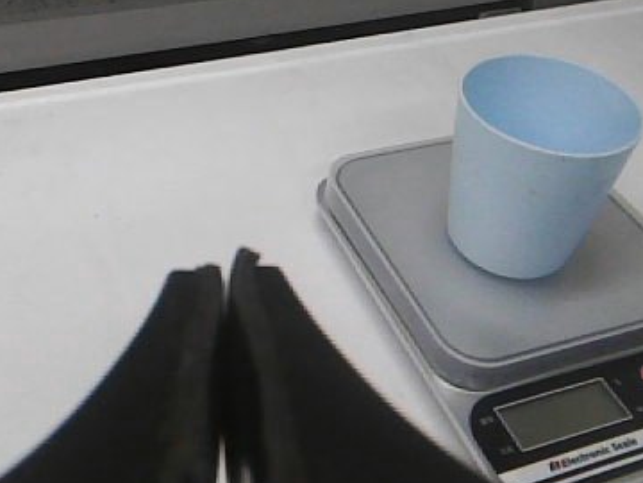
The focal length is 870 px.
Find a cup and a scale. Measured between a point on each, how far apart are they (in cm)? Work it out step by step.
Cup: at (549, 131), depth: about 41.8 cm
Scale: at (592, 387), depth: about 37.9 cm
Difference in the image plane: about 10.9 cm
Depth difference = 41.8 - 37.9 = 3.9 cm
Distance = sqrt(difference in the image plane^2 + depth difference^2) = sqrt(10.9^2 + 3.9^2) = 11.6 cm
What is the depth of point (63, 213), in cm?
48.6
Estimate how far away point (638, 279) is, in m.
0.41
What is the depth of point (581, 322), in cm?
39.0
